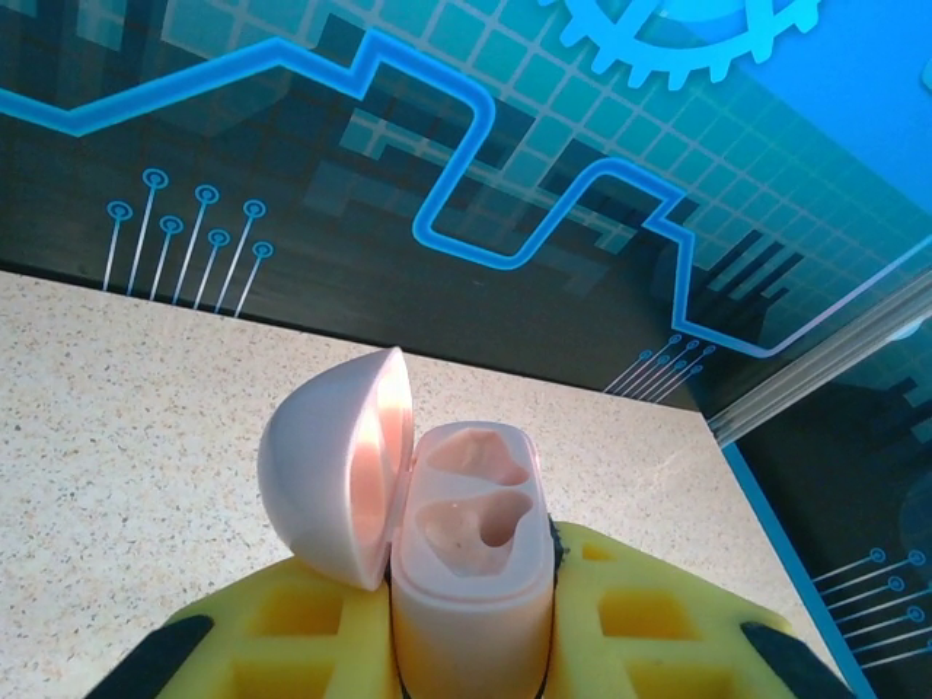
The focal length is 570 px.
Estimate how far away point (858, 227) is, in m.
0.644
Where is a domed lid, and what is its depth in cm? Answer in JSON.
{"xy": [338, 443], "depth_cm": 6.6}
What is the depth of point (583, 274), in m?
0.609
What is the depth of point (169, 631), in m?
0.061
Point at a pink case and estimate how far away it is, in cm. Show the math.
Pixel: (455, 506)
Edge pixels: (314, 378), (546, 659)
Size in the image = sqrt((546 - 314)^2 + (659 - 378)^2) = 364 px
True size ≈ 4.6 cm
Depth = focal length * true size / size in the image = 570 * 4.6 / 364 = 7.2 cm
